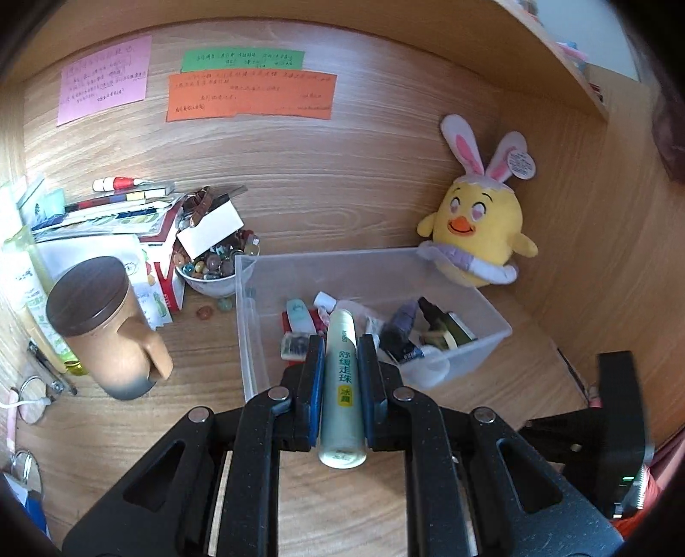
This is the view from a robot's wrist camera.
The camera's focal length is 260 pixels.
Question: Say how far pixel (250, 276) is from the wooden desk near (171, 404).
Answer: approx. 0.157 m

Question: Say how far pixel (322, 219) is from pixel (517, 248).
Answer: approx. 0.294 m

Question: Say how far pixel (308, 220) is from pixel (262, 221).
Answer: approx. 0.068 m

